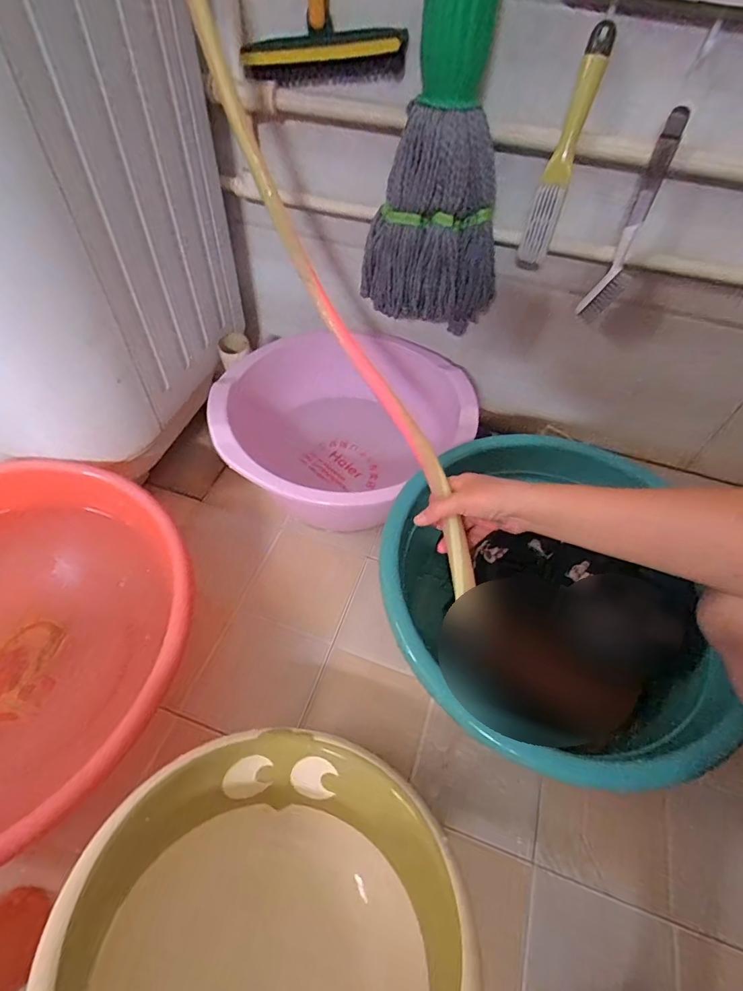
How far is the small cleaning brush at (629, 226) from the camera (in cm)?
59.5
